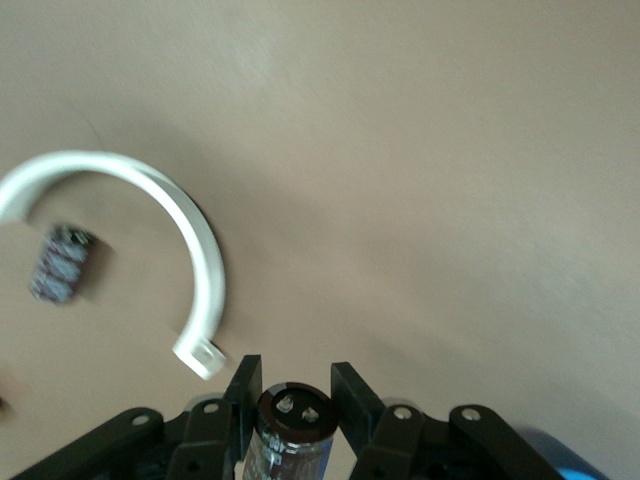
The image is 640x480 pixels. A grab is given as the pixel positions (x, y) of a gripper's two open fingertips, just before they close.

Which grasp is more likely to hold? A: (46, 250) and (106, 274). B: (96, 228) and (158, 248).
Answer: A

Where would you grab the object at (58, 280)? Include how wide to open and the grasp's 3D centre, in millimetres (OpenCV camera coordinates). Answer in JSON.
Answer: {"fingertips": [[38, 246], [111, 289]], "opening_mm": 59, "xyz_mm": [-175, 17, 271]}

